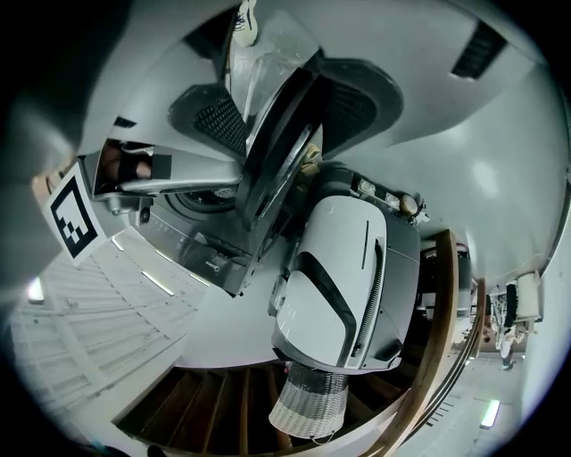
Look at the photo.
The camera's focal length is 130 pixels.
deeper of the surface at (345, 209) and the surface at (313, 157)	The surface at (313, 157).
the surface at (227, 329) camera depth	141 cm.
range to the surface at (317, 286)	53 cm.
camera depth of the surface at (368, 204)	65 cm.
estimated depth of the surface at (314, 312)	49 cm.
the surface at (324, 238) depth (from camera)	61 cm.
